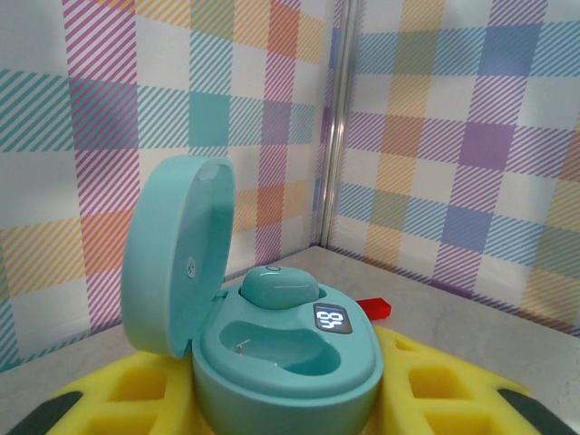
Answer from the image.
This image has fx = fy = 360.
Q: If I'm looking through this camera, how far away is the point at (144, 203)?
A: 0.056 m
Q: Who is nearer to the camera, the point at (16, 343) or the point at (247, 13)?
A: The point at (16, 343)
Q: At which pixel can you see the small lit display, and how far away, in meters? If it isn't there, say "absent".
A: (333, 319), 0.082 m
